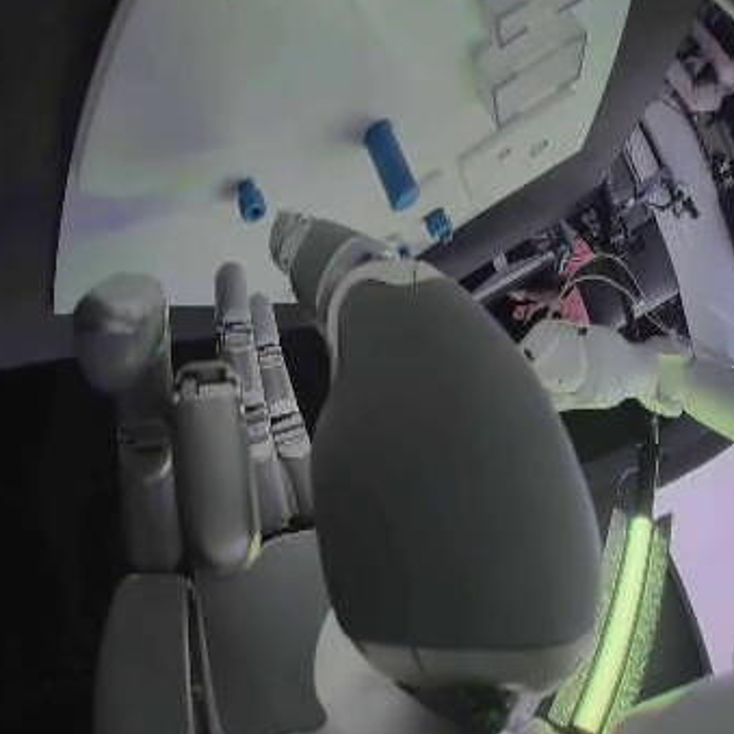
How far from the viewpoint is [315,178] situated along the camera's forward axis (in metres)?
0.157

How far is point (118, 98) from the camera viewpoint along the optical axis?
0.194 ft

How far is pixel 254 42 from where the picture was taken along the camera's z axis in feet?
0.247

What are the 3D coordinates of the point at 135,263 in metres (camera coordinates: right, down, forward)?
(-0.131, -0.047, 0.128)

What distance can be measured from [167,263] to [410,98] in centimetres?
16.4

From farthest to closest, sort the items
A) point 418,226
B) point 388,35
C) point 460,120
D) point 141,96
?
point 418,226
point 460,120
point 388,35
point 141,96

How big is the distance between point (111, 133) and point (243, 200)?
2.63 inches

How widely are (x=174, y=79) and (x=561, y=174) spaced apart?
46.5cm

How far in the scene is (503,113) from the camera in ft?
0.472

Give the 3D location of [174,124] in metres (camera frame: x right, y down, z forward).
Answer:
(-0.074, -0.076, 0.082)

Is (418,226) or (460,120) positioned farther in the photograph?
(418,226)

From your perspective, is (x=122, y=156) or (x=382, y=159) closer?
(x=122, y=156)

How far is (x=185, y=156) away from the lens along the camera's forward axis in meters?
0.096

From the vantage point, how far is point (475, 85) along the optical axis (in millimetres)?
139

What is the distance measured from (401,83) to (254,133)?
7.9cm

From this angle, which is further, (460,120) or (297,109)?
(460,120)

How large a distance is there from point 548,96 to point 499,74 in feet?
0.293

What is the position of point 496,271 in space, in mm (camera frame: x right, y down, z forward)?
(792, -455, 1636)

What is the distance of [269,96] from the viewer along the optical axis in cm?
9.7

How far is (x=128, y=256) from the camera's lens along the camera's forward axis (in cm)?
12.1

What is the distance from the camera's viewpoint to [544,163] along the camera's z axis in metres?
0.275

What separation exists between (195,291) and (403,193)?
0.179 m

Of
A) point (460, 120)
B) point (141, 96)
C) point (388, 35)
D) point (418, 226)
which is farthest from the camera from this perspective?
point (418, 226)
